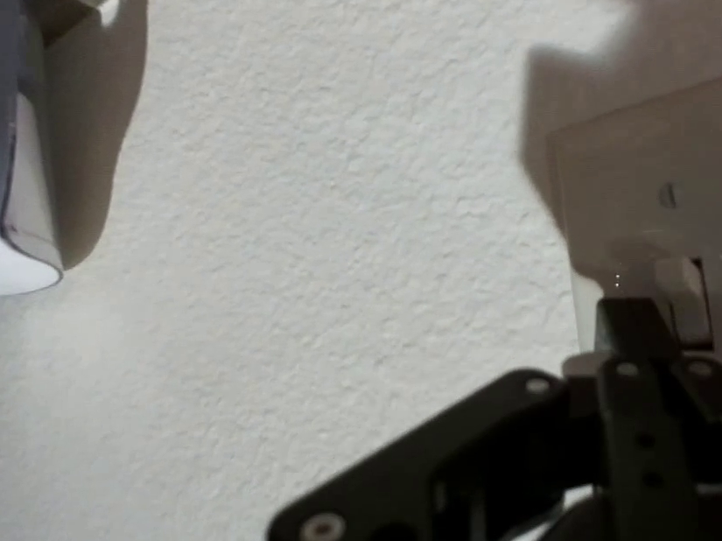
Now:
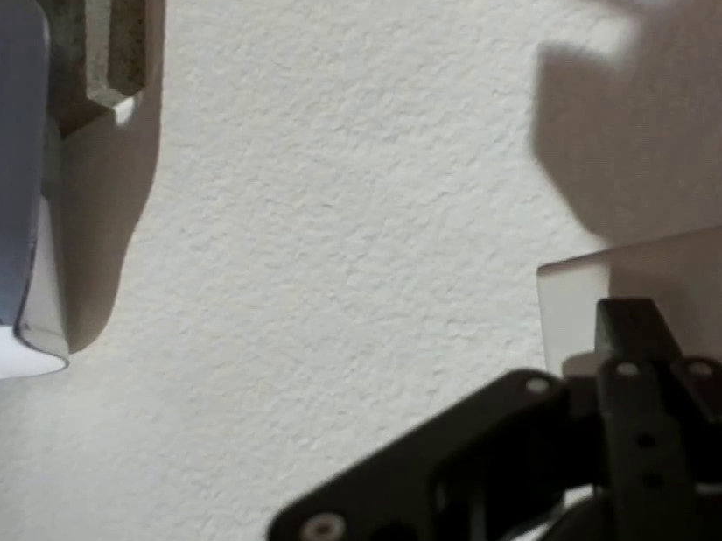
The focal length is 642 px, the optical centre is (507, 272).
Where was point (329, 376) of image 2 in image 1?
[332, 272]
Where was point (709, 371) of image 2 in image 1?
on the gripper
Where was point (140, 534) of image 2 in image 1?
[143, 446]
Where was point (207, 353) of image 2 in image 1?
[205, 258]
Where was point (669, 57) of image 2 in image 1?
out of view
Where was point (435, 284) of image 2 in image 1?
[444, 164]
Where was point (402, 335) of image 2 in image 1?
[409, 222]
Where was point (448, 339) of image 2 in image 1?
[459, 222]
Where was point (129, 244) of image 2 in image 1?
[120, 152]
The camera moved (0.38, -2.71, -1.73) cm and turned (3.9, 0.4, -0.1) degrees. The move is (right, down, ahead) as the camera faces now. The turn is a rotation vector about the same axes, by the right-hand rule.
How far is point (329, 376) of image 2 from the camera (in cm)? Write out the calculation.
Match in image 1: (332, 272)
Lens distortion: small
With the camera's turn undone = (332, 272) rotated by (-3.9, -0.4, 0.1) degrees = (327, 315)
Parallax in y = 315 - 376 = -61 px
Pixels from centre = 315 - 272 = 43 px
Depth = (focal length * move down - pixels from centre * move ahead) / parallax = (642 * (-2.71) - 43 * (-1.73)) / (-61) = (-1739.82 - (-74.39)) / (-61) = -1665.43 / (-61) = 27.3 cm
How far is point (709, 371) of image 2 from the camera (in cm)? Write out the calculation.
Match in image 1: it moves with the camera, so can't triangulate
Depth by eye: about 12.7 cm
